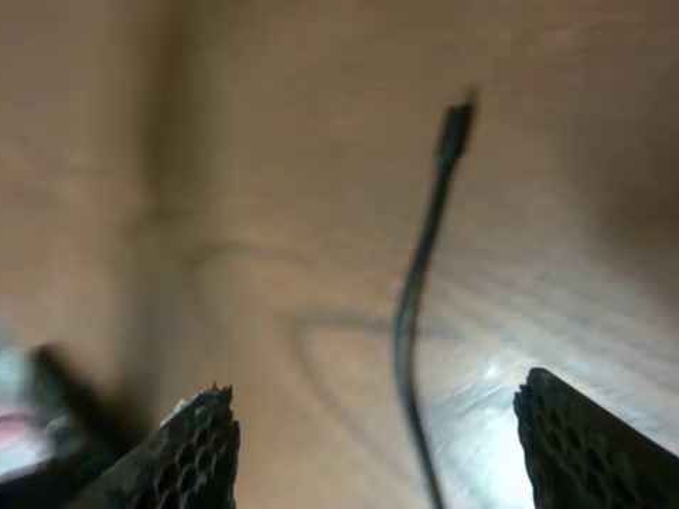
Distance of the spot at (611, 289) from the lens?
Roughly 158 mm.

Calculate the distance from the spot at (611, 289) to the spot at (9, 403).
Roughly 1003 mm.

Which has the larger depth value, the spot at (478, 60) or the spot at (9, 403)?
The spot at (9, 403).

Tell me the distance from the viewpoint to the spot at (648, 392).
Roughly 150 mm.

100 mm: is the spot at (347, 294) farther than that from the camera? Reply YES or NO.
YES.

what depth is the spot at (311, 50) at
Roughly 253 mm.

Give the depth of the spot at (484, 45) relative to the camera.
Roughly 189 mm.

dist the spot at (478, 60) to the spot at (347, 294)?
Roughly 125 mm.

